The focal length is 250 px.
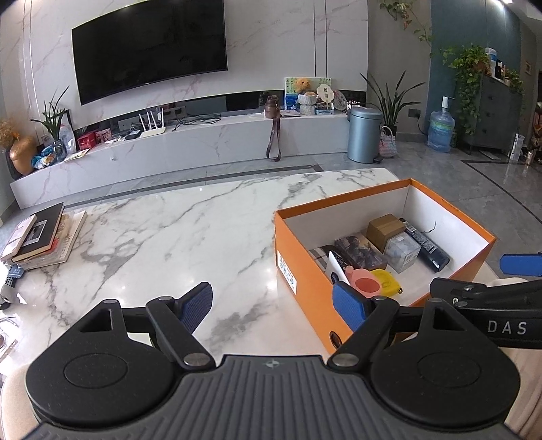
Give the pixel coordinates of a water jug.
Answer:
[440, 130]

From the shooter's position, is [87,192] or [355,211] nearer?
[355,211]

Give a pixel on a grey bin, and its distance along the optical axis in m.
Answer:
(364, 134), 1.662 m

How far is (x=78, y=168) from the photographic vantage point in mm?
1558

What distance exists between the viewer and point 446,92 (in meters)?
1.91

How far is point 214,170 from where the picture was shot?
1.75 metres

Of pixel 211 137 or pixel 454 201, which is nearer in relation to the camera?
pixel 454 201

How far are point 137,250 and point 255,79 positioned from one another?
1.73 meters

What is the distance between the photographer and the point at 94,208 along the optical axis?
0.63 meters

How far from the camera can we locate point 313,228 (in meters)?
0.41

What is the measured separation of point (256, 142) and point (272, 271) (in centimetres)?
154.0

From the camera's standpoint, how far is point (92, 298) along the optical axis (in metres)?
0.37

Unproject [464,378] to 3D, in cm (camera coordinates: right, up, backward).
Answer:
(4.9, -3.9, -4.1)

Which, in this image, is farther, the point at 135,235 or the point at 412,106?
the point at 412,106

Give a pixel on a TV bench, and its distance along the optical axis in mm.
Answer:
(203, 142), 1711 mm

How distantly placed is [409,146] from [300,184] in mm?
2050

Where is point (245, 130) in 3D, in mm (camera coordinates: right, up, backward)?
(-191, 690, -1721)

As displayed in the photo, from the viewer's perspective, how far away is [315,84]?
5.873ft

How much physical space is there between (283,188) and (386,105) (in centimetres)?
183.8

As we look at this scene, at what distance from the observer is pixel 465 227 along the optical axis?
0.34 metres

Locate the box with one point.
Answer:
(305,270)
